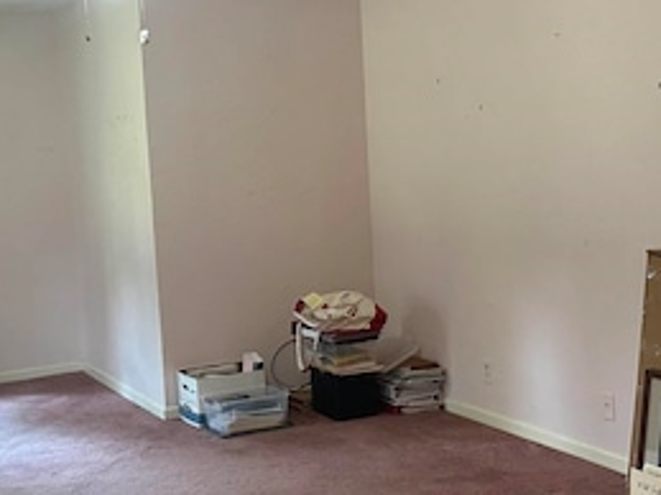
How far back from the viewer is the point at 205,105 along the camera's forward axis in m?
5.72

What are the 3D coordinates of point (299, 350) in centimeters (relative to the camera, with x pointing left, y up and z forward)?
(16, -54, 575)

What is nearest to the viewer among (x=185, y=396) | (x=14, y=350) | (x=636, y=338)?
(x=636, y=338)

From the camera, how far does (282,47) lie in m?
5.85

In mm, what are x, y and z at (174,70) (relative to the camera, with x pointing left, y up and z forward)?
(803, 912, 5635)

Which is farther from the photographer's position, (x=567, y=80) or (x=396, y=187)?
(x=396, y=187)

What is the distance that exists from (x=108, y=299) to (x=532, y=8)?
310 centimetres

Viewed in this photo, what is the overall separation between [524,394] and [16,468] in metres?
2.35

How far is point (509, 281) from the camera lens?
5.14 m

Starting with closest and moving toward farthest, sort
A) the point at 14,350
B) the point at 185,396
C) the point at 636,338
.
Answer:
the point at 636,338 → the point at 185,396 → the point at 14,350

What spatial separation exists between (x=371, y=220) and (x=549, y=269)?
1.46 metres

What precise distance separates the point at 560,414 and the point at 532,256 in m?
0.70

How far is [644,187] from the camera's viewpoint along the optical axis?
4.34 m

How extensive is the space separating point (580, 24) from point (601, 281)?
104cm

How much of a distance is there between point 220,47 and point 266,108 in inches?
15.9

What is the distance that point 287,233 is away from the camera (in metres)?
5.96

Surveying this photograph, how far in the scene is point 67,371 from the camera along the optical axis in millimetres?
7049

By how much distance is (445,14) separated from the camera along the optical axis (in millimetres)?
5318

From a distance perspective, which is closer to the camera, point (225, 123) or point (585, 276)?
point (585, 276)

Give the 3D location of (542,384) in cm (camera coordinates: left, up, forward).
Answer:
(-93, -61, 502)

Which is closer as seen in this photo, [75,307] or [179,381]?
[179,381]

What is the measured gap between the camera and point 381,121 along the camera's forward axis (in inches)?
234

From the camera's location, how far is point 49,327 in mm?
6995
